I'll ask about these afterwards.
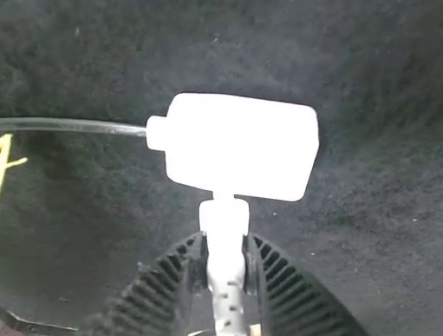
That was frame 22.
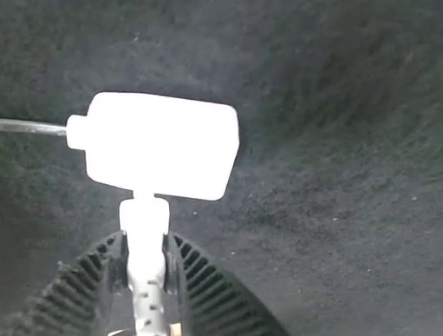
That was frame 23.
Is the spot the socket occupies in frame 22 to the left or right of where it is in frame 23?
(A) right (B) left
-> A
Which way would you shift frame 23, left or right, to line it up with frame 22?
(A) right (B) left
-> A
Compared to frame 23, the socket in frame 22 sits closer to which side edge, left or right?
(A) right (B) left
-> A
